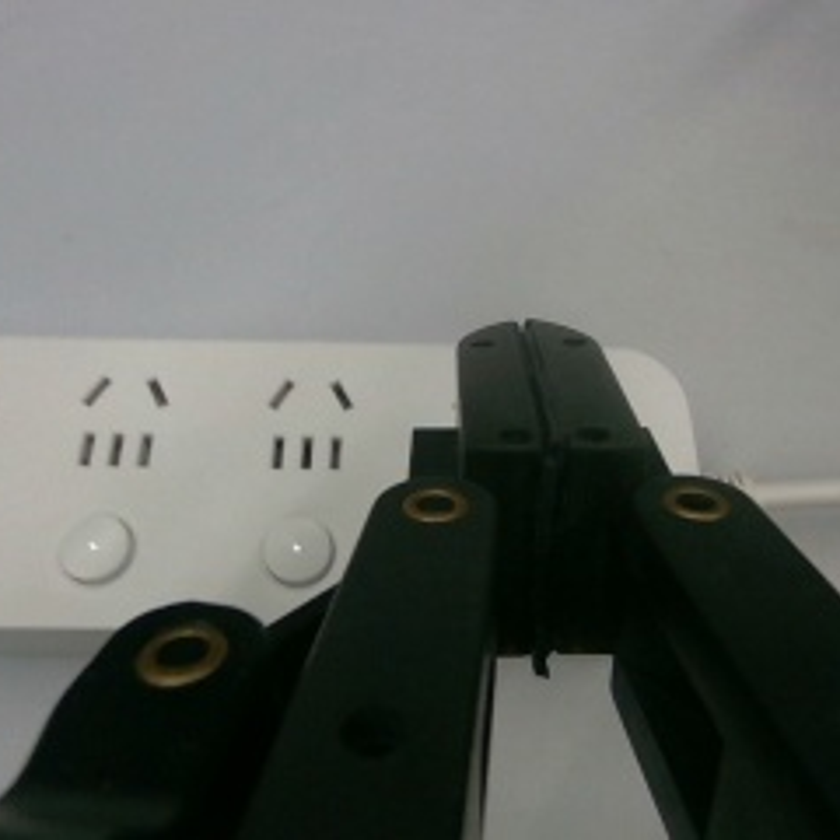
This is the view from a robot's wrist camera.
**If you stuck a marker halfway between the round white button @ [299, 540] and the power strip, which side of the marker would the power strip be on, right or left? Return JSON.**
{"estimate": "left"}

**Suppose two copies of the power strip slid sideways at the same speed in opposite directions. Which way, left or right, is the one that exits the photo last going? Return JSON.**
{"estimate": "right"}

